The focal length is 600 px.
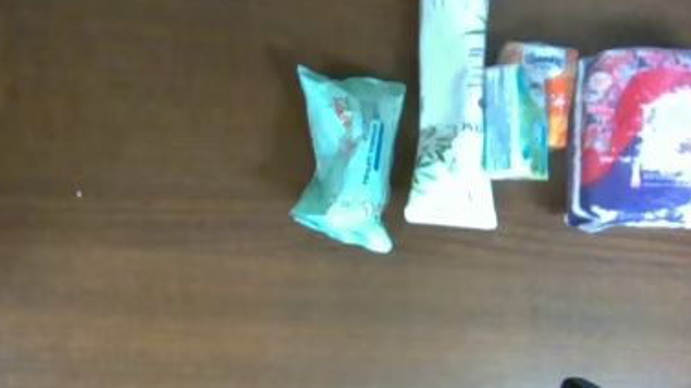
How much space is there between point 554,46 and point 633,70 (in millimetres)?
55

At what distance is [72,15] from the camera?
39.3 cm

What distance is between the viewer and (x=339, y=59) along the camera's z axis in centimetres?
44.5

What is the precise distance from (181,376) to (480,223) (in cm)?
23.5

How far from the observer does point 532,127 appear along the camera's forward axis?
41.1cm

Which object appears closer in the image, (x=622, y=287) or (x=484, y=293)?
(x=484, y=293)

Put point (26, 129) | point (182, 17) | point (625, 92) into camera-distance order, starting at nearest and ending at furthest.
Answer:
point (26, 129) → point (182, 17) → point (625, 92)

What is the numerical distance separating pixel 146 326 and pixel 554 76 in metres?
0.34

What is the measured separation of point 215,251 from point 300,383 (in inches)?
4.44

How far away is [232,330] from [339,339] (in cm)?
7.8

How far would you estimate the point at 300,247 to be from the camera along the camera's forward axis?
43.0cm

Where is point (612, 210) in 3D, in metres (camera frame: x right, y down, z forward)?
(0.182, 0.012, 0.441)

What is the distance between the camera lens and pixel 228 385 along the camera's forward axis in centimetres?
41.0

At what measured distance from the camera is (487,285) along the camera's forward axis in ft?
1.54

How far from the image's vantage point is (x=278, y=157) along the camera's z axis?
42.8 centimetres

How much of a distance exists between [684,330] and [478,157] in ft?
0.81

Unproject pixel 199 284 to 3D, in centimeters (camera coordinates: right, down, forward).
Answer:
(-10.3, 6.3, 40.8)

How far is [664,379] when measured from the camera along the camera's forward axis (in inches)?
19.92

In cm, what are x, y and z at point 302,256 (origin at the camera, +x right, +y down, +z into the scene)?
(-3.2, 4.5, 42.9)

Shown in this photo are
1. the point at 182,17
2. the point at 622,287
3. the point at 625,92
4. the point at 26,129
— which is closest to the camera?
the point at 26,129

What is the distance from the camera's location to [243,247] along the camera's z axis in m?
0.42

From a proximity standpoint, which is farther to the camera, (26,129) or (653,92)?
(653,92)
